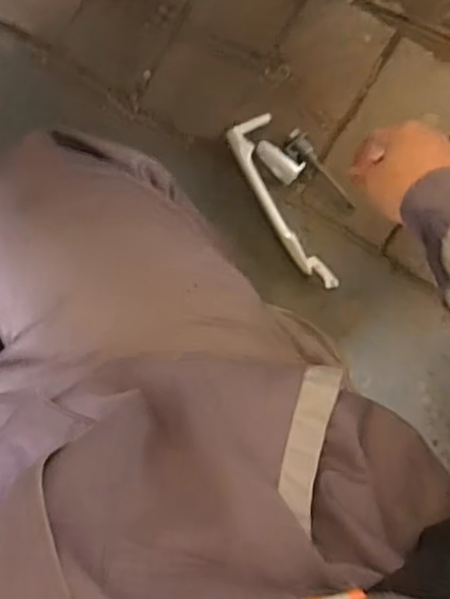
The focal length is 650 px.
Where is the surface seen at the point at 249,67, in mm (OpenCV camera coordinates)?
(29, -280, 754)

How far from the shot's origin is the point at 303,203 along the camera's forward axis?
30.10 inches

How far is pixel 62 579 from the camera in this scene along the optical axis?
276mm

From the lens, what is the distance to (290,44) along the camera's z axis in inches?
29.52

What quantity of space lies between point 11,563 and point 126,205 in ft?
0.990

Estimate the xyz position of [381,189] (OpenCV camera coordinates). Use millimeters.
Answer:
(123, -88, 515)

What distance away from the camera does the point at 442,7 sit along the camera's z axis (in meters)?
0.769

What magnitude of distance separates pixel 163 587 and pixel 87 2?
0.679 m

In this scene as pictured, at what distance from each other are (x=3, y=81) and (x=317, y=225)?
0.413 m

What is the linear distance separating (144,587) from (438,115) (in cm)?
64.2

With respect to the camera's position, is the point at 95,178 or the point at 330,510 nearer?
the point at 330,510

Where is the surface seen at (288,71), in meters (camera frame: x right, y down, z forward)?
(0.076, -0.274, 0.755)

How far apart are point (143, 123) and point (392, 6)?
0.334 m

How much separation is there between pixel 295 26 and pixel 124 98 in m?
0.223

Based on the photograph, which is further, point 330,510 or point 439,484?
point 439,484

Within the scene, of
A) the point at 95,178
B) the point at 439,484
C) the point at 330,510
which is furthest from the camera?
the point at 95,178

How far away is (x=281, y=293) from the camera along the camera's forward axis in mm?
776

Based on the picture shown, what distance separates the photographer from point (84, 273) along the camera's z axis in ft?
1.610

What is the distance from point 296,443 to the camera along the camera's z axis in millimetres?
383

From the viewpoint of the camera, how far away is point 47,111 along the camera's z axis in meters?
0.753

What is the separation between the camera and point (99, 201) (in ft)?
1.689

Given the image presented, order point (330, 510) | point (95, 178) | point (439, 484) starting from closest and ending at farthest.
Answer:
point (330, 510), point (439, 484), point (95, 178)
